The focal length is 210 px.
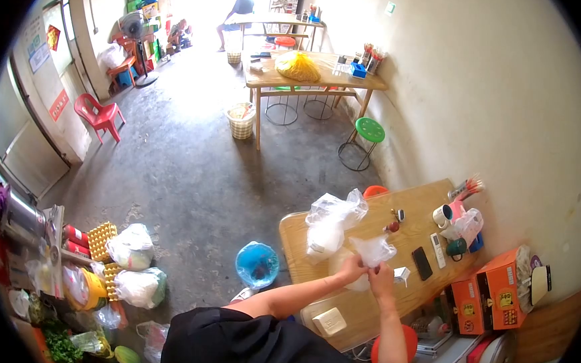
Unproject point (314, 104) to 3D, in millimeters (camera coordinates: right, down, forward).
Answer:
(261, -865, 2178)

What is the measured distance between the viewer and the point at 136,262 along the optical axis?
1.040 metres

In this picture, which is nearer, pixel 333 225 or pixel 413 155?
pixel 333 225

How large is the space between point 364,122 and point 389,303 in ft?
4.941

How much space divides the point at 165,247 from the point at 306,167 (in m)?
1.368

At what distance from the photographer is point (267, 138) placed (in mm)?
1960

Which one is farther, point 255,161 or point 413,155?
point 255,161

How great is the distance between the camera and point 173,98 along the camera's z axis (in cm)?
197.3

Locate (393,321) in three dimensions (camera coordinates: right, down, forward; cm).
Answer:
(26.0, 35.5, 38.3)

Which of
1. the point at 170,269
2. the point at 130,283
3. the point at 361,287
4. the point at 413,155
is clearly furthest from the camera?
the point at 413,155

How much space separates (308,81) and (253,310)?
1358 mm

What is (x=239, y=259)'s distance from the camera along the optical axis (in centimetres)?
111.7

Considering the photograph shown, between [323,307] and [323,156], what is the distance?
56.29 inches

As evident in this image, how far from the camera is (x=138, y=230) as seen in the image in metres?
1.210

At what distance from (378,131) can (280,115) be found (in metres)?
0.999

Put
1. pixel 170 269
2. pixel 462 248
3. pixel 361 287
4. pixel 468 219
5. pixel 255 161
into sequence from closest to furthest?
pixel 361 287 → pixel 462 248 → pixel 468 219 → pixel 170 269 → pixel 255 161

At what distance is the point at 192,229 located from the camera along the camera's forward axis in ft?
4.567

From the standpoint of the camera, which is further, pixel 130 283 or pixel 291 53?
pixel 291 53

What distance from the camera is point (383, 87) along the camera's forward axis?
152.9 cm

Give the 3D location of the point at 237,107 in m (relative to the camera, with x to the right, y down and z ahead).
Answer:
(-0.475, -0.664, 1.718)

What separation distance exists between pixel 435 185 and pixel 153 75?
10.663 feet

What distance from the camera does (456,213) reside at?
868mm

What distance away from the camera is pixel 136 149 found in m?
1.582
